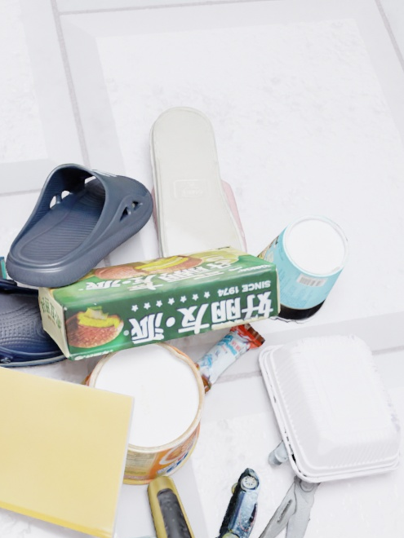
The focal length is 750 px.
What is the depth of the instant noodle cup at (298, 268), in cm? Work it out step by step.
Opposite edges: (302, 219), (302, 320)
Real span across the line of sight: about 12.1 cm
Apparent span = 320 - 219 = 101 px
Distance = focal length * real span / apparent span = 750 * 12.1 / 101 = 89.9 cm
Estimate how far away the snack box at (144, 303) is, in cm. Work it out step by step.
Opposite edges: (42, 325), (278, 274)
Real span across the line of sight: about 26.0 cm
Apparent span = sqrt((278 - 42)^2 + (325 - 274)^2) = 241 px
Distance = focal length * real span / apparent span = 750 * 26.0 / 241 = 80.9 cm
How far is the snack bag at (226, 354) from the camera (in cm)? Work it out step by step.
Opposite edges: (201, 377), (256, 330)
Real span across the line of sight: about 8.6 cm
Apparent span = sqrt((256 - 201)^2 + (377 - 330)^2) = 72 px
Distance = focal length * real span / apparent span = 750 * 8.6 / 72 = 89.6 cm
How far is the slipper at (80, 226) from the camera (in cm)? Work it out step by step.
Opposite edges: (110, 174), (49, 287)
Real span across the line of sight: about 14.6 cm
Apparent span = sqrt((110 - 49)^2 + (287 - 174)^2) = 128 px
Distance = focal length * real span / apparent span = 750 * 14.6 / 128 = 85.5 cm
